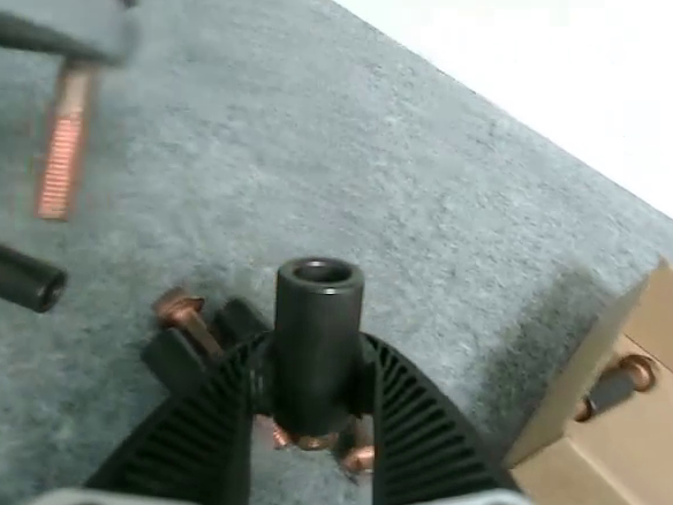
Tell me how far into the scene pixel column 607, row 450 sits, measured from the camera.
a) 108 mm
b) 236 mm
b
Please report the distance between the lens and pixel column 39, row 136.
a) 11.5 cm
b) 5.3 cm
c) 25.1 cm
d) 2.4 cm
c
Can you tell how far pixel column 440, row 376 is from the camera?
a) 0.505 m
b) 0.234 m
b
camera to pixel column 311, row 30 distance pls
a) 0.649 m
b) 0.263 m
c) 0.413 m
c
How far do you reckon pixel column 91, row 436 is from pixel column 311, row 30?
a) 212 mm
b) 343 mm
b
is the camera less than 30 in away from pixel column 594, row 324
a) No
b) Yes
b
